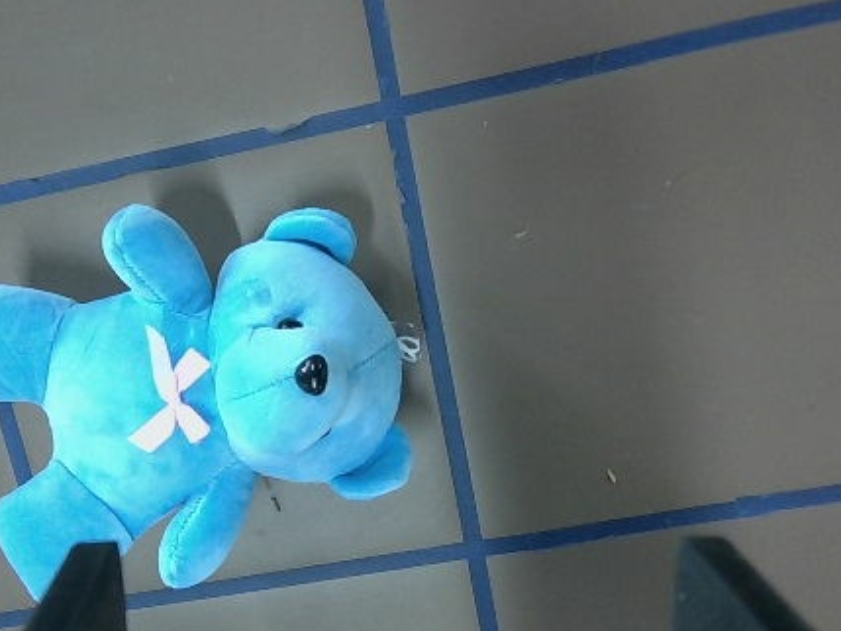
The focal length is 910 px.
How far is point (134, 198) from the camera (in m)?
0.466
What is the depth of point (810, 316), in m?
0.445
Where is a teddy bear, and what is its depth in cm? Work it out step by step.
Position in the image: (183, 390)
Edges: (109, 218), (236, 537)
Span in the image = sqrt((236 - 109)^2 + (537 - 218)^2) = 343 px
Actual span: about 16.1 cm
Depth = focal length * actual span / span in the image = 910 * 16.1 / 343 = 42.7 cm
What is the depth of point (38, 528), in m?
0.428
